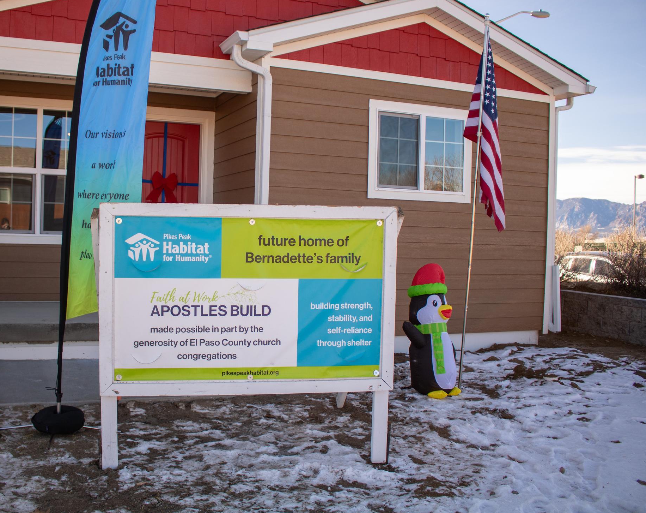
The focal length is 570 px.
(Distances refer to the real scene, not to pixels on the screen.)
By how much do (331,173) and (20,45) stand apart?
3.56 metres

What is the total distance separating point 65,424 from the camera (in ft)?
12.6

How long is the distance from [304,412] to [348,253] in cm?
164

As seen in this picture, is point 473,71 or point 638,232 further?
point 638,232

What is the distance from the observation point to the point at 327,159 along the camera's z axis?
676 centimetres

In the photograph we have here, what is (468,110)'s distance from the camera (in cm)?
688

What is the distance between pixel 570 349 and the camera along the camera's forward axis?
7474 millimetres

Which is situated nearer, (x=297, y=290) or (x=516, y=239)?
(x=297, y=290)

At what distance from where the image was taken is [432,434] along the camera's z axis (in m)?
4.28

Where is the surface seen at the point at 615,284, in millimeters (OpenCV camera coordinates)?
(5047, 475, 9873)

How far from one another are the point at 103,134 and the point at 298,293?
5.67ft

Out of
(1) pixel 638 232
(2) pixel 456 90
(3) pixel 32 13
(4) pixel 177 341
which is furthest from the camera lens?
(1) pixel 638 232

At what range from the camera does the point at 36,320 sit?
507cm

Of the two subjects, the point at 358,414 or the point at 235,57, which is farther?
the point at 235,57

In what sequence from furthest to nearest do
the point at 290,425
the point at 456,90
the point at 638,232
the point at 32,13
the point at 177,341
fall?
the point at 638,232 → the point at 456,90 → the point at 32,13 → the point at 290,425 → the point at 177,341

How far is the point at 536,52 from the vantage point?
738 cm

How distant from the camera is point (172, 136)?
25.8 feet

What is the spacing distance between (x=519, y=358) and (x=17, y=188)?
21.3ft

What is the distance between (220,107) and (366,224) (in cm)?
466

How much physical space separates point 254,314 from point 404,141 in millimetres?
4276

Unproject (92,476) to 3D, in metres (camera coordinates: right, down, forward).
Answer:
(-1.33, 1.27, 3.31)

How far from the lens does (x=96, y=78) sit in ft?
12.8

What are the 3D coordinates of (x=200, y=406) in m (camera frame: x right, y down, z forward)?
(-1.01, 1.23, 4.72)
